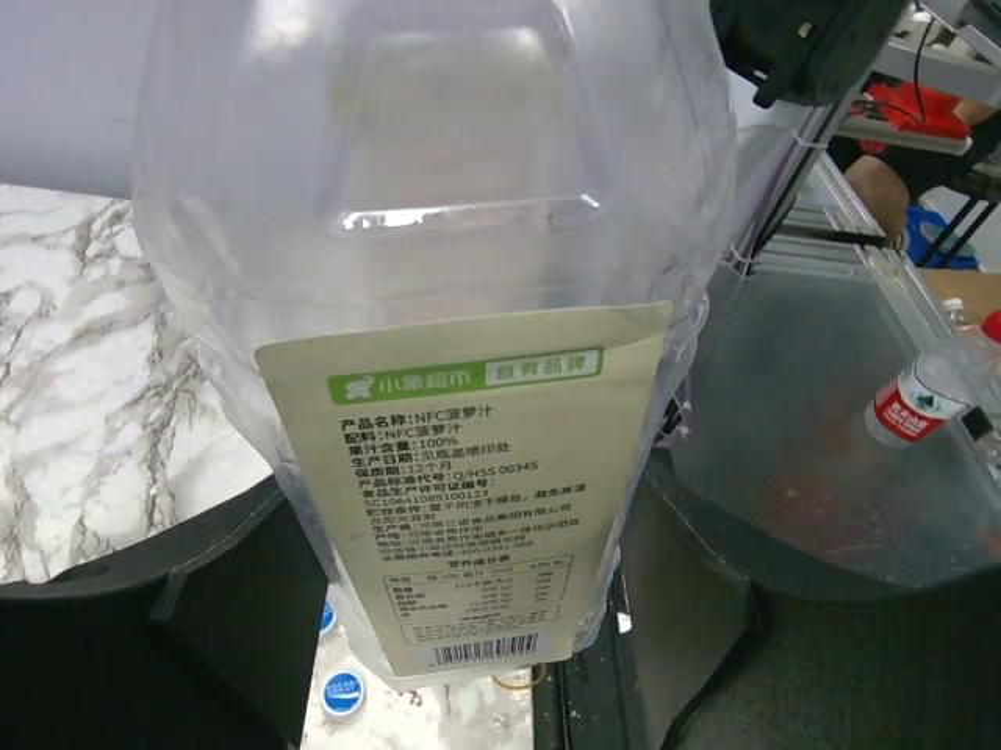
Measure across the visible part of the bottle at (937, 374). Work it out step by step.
Actual size ≈ 6.7 cm
Edge pixels: (924, 355), (963, 410)
Size in the image = √((963 - 924)² + (410 - 355)²) = 67 px
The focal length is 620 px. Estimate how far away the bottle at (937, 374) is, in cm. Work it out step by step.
Depth = focal length · actual size / size in the image = 620 · 6.7 / 67 = 62.0 cm
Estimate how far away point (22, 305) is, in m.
0.593
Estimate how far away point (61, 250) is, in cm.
64.9
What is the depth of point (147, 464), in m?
0.512
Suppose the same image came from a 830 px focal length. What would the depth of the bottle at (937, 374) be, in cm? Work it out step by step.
Depth = focal length · actual size / size in the image = 830 · 6.7 / 67 = 83.0 cm
